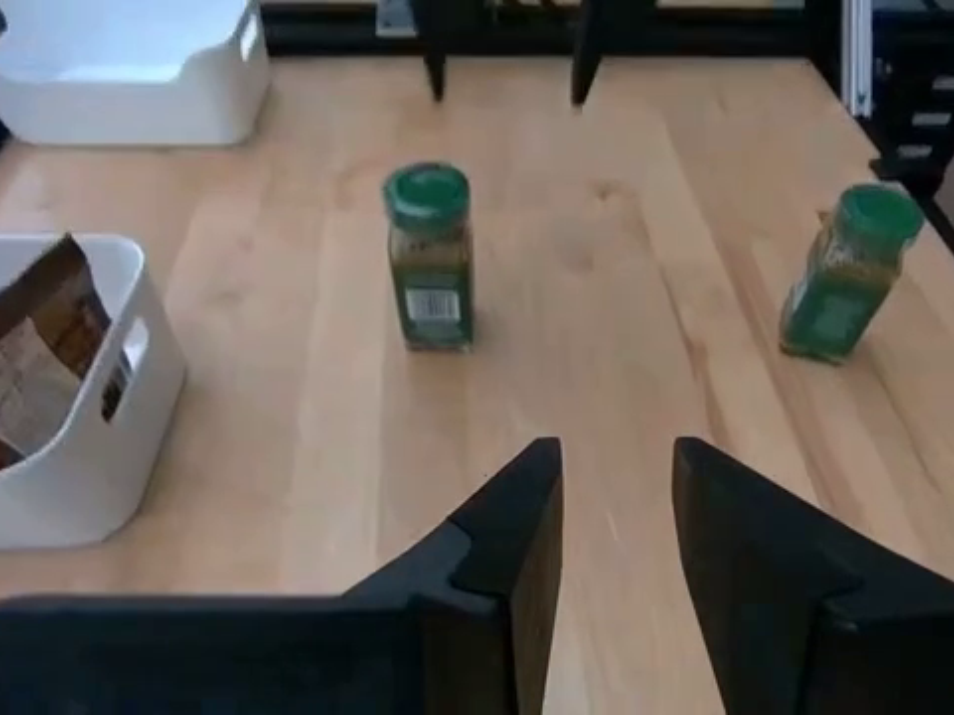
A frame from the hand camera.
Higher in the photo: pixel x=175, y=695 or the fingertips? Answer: the fingertips
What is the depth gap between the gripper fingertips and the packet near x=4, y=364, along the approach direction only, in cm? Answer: 13.7 cm
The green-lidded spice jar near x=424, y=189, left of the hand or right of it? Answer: left
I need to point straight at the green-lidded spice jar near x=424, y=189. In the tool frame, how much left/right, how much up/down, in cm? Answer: 7.7 cm left, then 2.8 cm up
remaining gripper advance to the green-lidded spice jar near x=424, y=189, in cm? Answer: 23.8 cm
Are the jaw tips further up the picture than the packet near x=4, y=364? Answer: no
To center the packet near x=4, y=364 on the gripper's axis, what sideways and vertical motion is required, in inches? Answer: 8.9 in left, then 1.2 in down
